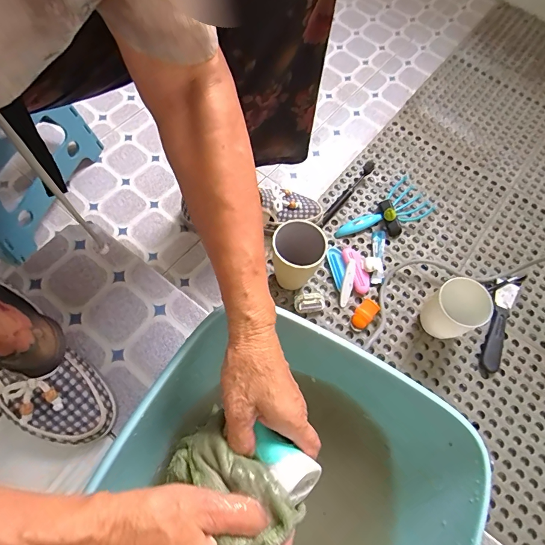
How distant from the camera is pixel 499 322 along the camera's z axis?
0.626 metres

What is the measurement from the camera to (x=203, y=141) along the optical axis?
11.98 inches

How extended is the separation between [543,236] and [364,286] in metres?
0.382

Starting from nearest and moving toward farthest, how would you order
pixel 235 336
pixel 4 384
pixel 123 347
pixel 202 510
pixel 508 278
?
1. pixel 202 510
2. pixel 235 336
3. pixel 4 384
4. pixel 123 347
5. pixel 508 278

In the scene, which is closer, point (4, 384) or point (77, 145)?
point (4, 384)

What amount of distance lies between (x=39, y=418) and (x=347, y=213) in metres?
0.572

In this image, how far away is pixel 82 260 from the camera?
516 mm

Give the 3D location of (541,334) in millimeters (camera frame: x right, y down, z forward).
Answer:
(456, 105, 631)

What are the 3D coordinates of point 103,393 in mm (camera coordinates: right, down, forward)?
(-195, 139, 427)

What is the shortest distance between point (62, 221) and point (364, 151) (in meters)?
0.596

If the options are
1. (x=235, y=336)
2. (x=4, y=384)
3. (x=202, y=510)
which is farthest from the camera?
(x=4, y=384)

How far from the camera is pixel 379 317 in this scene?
24.48 inches

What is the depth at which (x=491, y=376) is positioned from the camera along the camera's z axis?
0.592 metres

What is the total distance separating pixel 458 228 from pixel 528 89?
19.20 inches

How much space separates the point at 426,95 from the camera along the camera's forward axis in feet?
2.857

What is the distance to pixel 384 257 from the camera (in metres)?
0.672

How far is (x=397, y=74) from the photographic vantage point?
90.0cm

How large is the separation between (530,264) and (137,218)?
0.727m

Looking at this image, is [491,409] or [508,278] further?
[508,278]

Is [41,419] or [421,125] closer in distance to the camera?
[41,419]

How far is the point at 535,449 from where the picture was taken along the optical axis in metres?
0.556

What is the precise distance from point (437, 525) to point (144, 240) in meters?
0.576

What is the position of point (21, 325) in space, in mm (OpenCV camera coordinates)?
(-184, 39, 273)
